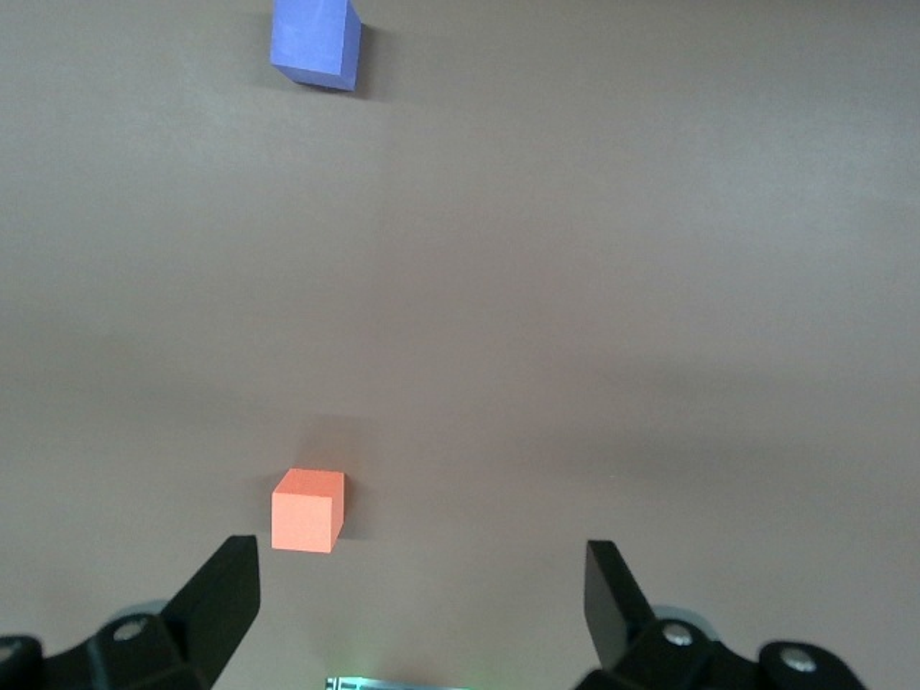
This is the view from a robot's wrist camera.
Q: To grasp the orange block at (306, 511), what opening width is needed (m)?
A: 0.075 m
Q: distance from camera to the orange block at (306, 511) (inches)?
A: 22.0 in
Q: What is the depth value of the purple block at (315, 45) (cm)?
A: 46.0 cm
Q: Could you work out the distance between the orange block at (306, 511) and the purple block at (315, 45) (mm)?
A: 430 mm
